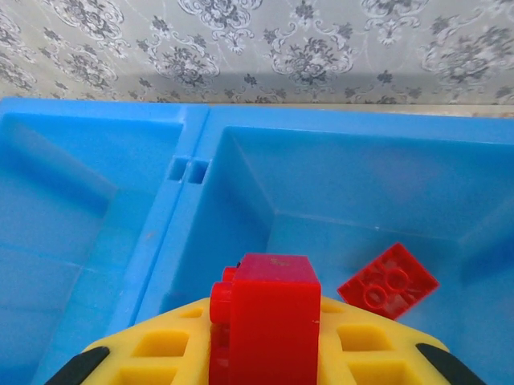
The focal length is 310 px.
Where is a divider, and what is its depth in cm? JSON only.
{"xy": [173, 224], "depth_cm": 13.2}
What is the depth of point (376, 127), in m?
0.125
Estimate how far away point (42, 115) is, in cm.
18.6
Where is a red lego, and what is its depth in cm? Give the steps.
Location: (269, 313)
Endpoints: (210, 318), (319, 320)
Size in pixels = √((319 − 210)² + (320 − 318)²) = 109 px
Real size ≈ 2.4 cm
Distance = focal length × real size / size in pixels = 310 × 2.4 / 109 = 6.8 cm
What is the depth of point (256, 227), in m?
0.202
